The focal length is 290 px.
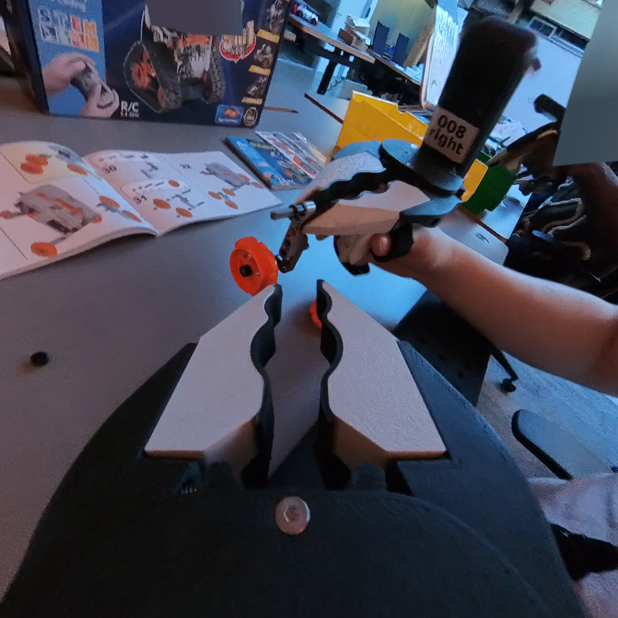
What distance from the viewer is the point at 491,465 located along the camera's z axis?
6.2 cm

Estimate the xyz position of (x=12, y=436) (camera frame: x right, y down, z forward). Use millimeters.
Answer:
(-145, 62, 137)

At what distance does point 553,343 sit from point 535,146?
0.695m

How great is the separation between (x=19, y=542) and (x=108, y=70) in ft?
1.392

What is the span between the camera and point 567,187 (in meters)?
1.059

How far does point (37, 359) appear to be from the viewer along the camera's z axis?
158mm

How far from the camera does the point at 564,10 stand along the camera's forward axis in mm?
4864

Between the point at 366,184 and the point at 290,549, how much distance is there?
214 mm

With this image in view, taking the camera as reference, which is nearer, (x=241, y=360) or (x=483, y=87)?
(x=241, y=360)

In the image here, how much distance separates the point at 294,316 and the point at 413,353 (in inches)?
7.25

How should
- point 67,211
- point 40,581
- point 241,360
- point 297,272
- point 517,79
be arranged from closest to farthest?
point 40,581, point 241,360, point 517,79, point 67,211, point 297,272

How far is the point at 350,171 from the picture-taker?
19.9 centimetres

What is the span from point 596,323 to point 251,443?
1.286 feet

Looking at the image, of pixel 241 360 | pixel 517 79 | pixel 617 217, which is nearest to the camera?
pixel 241 360

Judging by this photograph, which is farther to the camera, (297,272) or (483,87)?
(297,272)

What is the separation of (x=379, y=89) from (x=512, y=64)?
4902 mm

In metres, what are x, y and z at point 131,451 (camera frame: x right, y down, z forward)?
(-0.039, 0.031, 0.063)

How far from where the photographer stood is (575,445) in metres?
0.480

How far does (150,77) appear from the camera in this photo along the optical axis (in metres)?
0.352

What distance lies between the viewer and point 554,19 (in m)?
4.953

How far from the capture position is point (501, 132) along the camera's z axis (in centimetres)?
152.4

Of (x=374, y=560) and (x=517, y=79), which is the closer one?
(x=374, y=560)

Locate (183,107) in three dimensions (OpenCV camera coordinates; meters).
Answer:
(-0.177, -0.282, 0.407)
